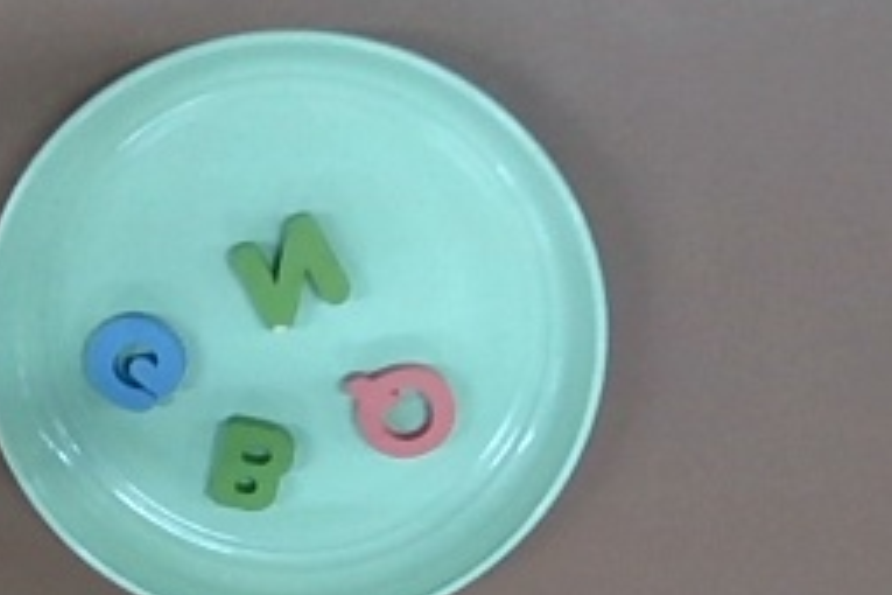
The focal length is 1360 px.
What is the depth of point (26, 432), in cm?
44.1
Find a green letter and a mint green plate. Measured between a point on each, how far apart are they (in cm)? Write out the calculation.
Green letter: pixel (306, 260), depth ≈ 43.6 cm
Mint green plate: pixel (446, 215), depth ≈ 43.4 cm
Difference across the image ≈ 4.7 cm
Depth difference = 43.6 − 43.4 = 0.2 cm
Distance = √(difference across the image² + depth difference²) = √(4.7² + 0.2²) = 4.7 cm
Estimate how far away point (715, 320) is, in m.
0.449
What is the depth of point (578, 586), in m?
0.482
